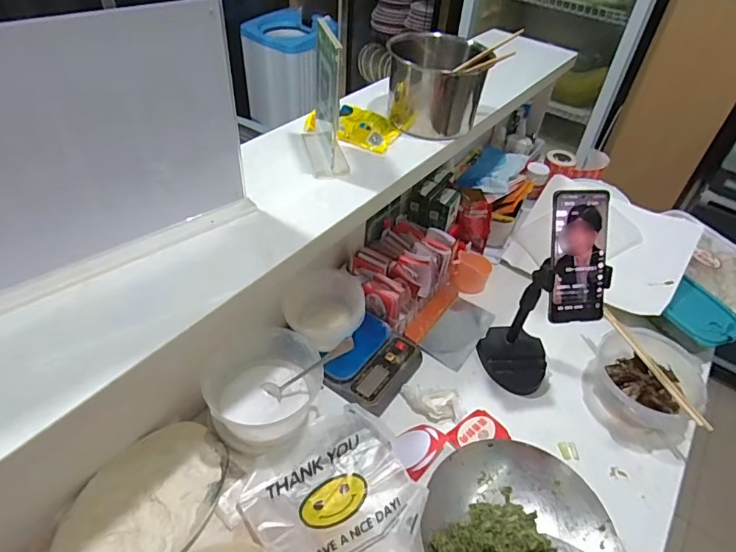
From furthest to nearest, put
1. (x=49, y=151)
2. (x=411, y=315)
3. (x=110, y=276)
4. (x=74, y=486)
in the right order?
(x=411, y=315) > (x=74, y=486) > (x=110, y=276) > (x=49, y=151)

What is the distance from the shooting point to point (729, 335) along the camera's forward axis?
30.31 inches

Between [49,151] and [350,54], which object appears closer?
[49,151]

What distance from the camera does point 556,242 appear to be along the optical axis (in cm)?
57.8

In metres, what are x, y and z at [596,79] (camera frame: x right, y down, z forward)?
(0.888, -0.765, 1.833)

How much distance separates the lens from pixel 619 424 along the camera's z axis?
0.70 m

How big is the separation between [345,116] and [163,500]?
57.7cm

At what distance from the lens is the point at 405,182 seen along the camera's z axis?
2.094 ft

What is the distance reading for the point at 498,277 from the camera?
914 mm

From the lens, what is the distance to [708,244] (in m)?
1.01

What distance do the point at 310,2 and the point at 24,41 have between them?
7.197ft

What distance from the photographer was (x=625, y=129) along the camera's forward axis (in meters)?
1.85

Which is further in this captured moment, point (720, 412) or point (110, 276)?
point (720, 412)

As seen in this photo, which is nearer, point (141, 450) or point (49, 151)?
point (49, 151)

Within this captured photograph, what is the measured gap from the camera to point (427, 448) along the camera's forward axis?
25.13 inches

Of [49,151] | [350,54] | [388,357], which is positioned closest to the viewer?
[49,151]

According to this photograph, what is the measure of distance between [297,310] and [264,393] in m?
0.13

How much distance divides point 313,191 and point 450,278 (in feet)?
1.27

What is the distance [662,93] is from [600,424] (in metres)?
1.50

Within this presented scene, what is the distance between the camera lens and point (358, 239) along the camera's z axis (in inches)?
32.75

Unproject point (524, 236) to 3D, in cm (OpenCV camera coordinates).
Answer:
(31.6, -8.0, 95.6)

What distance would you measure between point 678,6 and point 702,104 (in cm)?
32.5

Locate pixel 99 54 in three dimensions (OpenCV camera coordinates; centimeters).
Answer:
(-21.6, -17.8, 38.4)
